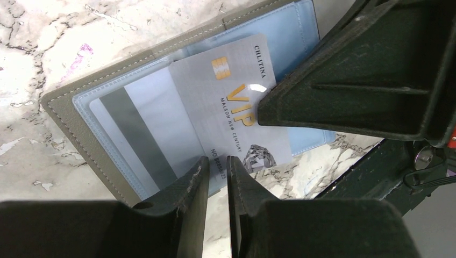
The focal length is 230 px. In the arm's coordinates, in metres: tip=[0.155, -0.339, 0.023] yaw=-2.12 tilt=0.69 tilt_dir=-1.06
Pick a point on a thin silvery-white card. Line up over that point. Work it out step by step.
Thin silvery-white card: at (223, 78)
Where the gripper would land: (217, 159)
Gap right in the picture ≈ 0.002 m
Gap up in the picture ≈ 0.052 m
Picture right, in the arm's axes = (cos(yaw), sin(yaw)) = (cos(-2.12), sin(-2.12)) = (-0.522, -0.853)
Picture up, in the arm's axes = (-sin(yaw), cos(yaw)) = (0.853, -0.522)
Move = gap right * picture right + gap up * picture up = 0.002 * (-0.522, -0.853) + 0.052 * (0.853, -0.522) = (0.043, -0.029) m
New position = tip + move = (0.155, -0.339) + (0.043, -0.029) = (0.198, -0.368) m
Distance to move = sqrt(0.043^2 + (-0.029)^2) = 0.052 m
Lined up already (within 0.02 m)? 0.052 >= 0.02, so no
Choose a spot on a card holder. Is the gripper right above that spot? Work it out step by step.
Card holder: at (208, 37)
Where the gripper would land: (217, 159)
Gap right in the picture ≈ -0.004 m
Gap up in the picture ≈ 0.075 m
Picture right, in the arm's axes = (cos(yaw), sin(yaw)) = (cos(-2.12), sin(-2.12)) = (-0.522, -0.853)
Picture up, in the arm's axes = (-sin(yaw), cos(yaw)) = (0.853, -0.522)
Move = gap right * picture right + gap up * picture up = -0.004 * (-0.522, -0.853) + 0.075 * (0.853, -0.522) = (0.066, -0.036) m
New position = tip + move = (0.155, -0.339) + (0.066, -0.036) = (0.221, -0.375) m
Distance to move = sqrt(0.066^2 + (-0.036)^2) = 0.075 m
Lined up (within 0.02 m)? 0.075 >= 0.02, so no
